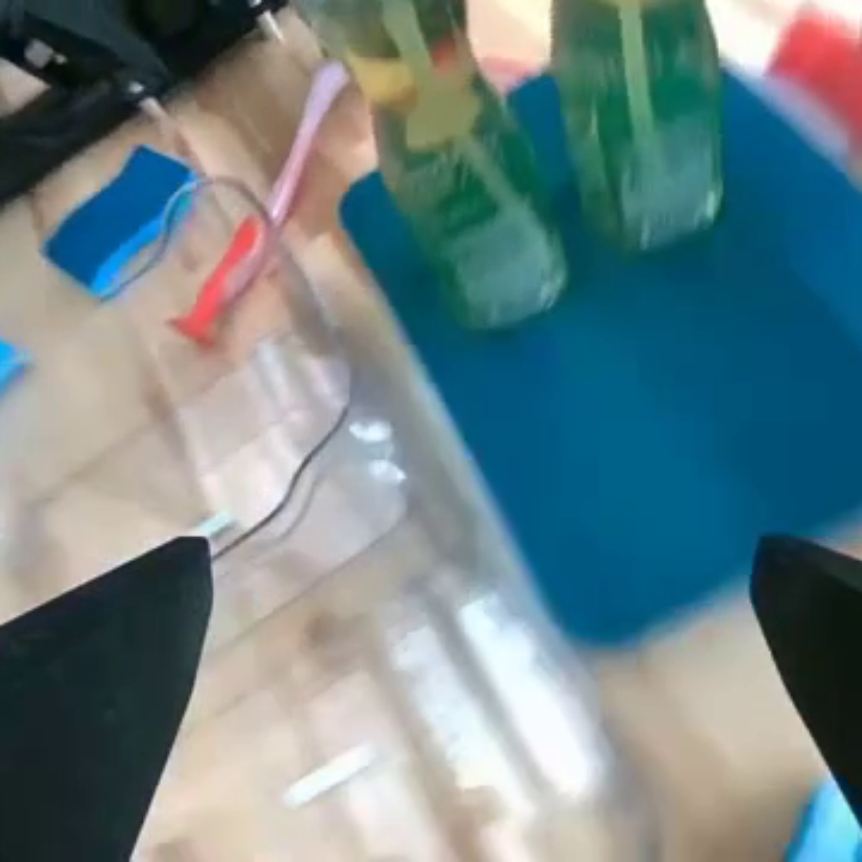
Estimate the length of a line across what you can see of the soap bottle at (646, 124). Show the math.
Actual size: about 6.5 cm
Opposite edges: (567, 126), (720, 123)
Size in pixels = sqrt((720 - 567)^2 + (126 - 123)^2) = 153 px
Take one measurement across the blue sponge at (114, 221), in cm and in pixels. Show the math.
Actual size: about 10.6 cm
Opposite edges: (74, 278), (162, 155)
Size in pixels = sqrt((162 - 74)^2 + (278 - 155)^2) = 151 px
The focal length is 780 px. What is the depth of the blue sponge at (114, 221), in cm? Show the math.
Depth = focal length * actual size / size in pixels = 780 * 10.6 / 151 = 54.8 cm
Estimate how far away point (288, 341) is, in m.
0.447
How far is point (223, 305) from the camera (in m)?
0.471
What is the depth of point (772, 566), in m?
0.102
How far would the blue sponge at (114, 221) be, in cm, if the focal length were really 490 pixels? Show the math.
Depth = focal length * actual size / size in pixels = 490 * 10.6 / 151 = 34.4 cm
